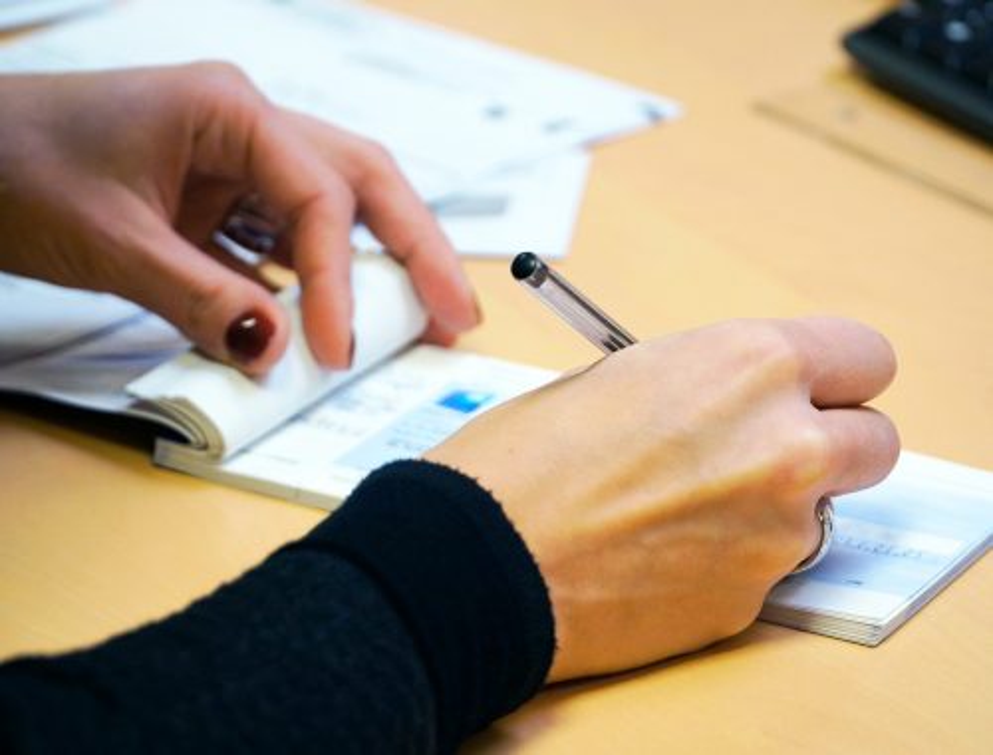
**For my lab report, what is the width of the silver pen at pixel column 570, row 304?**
Around 0.7 centimeters, I'd say.

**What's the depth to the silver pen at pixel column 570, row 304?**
Looks like 49.6 centimeters.

